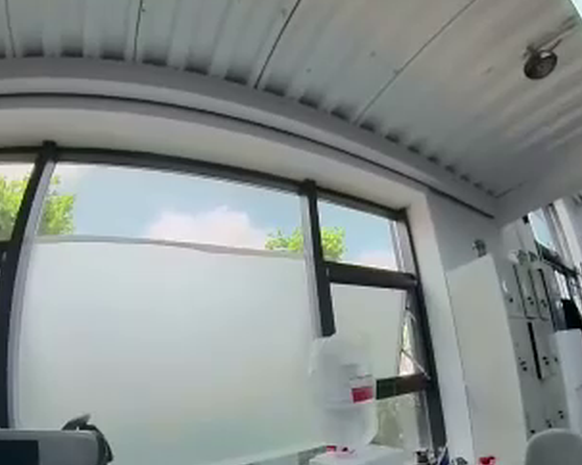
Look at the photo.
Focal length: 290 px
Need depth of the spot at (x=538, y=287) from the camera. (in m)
The depth is 1.747 m.

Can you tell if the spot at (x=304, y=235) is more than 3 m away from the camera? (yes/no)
no

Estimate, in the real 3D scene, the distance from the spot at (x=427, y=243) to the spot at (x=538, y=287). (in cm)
Approximately 98.7 cm.

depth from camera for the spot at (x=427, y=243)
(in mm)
I'd estimate 2156 mm.

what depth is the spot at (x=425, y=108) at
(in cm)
Close to 191.4 cm.

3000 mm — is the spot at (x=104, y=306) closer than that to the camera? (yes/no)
yes

